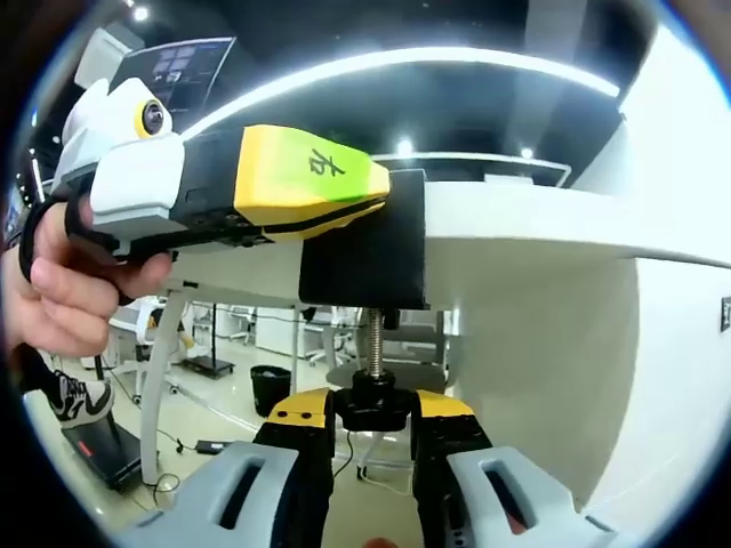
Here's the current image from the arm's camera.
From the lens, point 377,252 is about 0.08 m away.
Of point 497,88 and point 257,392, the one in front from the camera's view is point 257,392.
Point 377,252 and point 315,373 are 2.19 m apart.
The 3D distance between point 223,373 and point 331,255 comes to 2.04 m.
